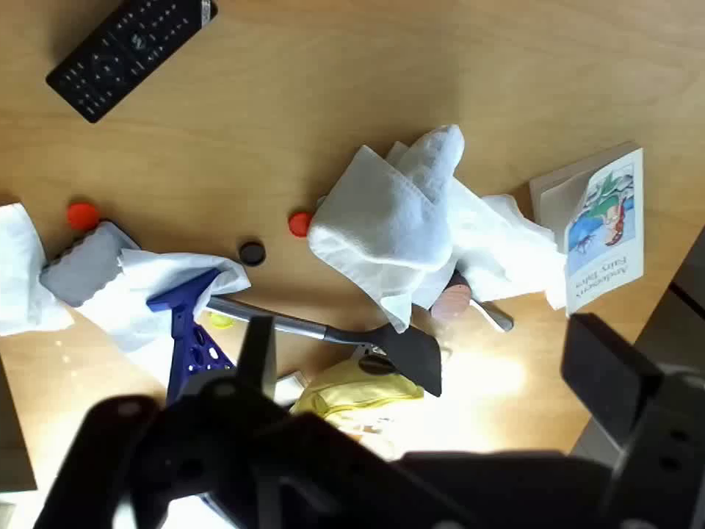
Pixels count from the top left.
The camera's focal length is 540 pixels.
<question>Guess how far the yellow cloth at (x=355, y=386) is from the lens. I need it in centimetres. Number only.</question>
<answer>70.0</answer>
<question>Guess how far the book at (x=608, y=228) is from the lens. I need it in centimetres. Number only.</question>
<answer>69.7</answer>
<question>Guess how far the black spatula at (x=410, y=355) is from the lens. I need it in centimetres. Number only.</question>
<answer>71.5</answer>
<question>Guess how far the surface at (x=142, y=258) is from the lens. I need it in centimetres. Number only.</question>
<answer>57.8</answer>
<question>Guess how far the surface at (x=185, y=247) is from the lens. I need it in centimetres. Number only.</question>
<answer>61.4</answer>
